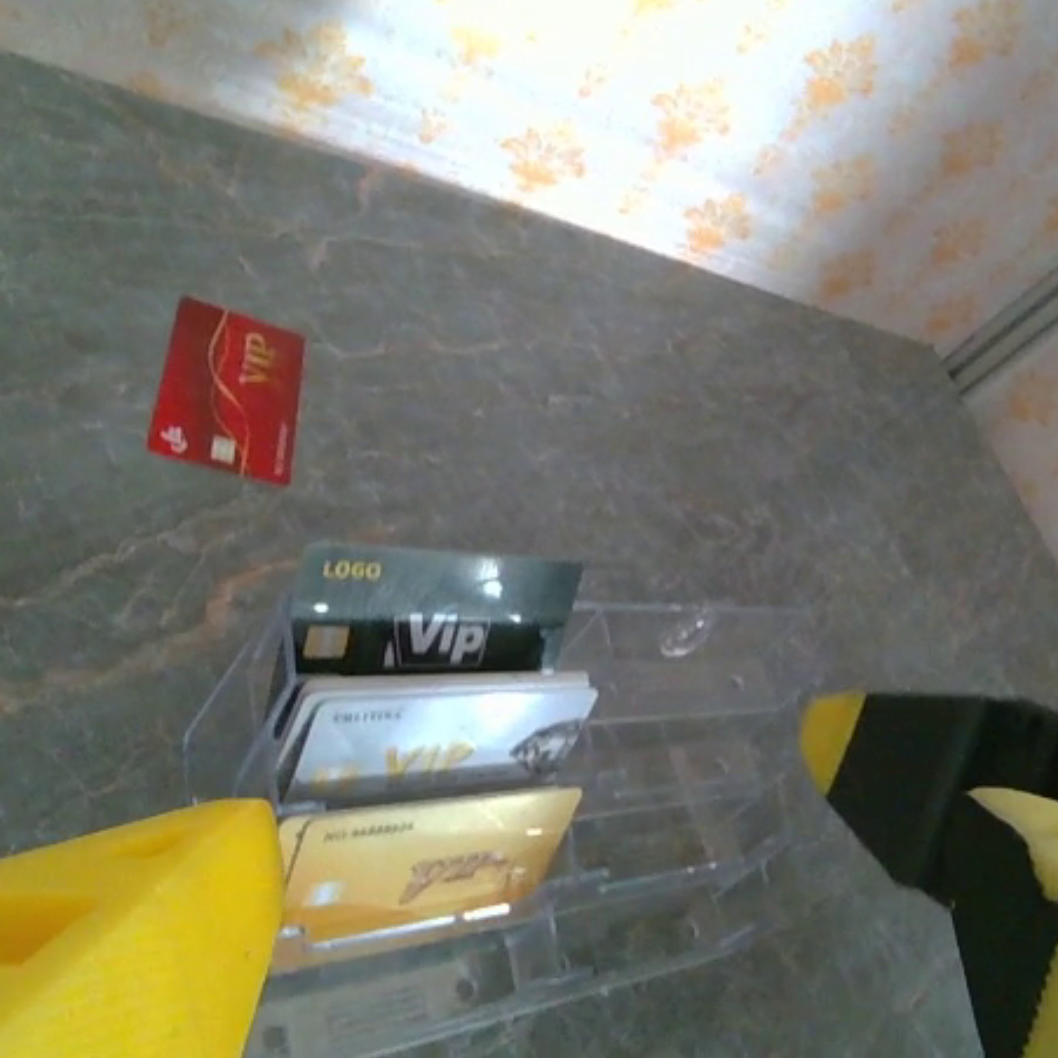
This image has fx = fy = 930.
In the image, should the red card at (x=231, y=378) move up or down to reach the gold card at (x=414, y=862)?
=> Down
Does moving the red card at (x=231, y=378) to where the gold card at (x=414, y=862) is mean moving it farther from the camera or closer to the camera?
=> Closer
relative to the gold card at (x=414, y=862), is the red card at (x=231, y=378) left or right in the picture?
=> Left
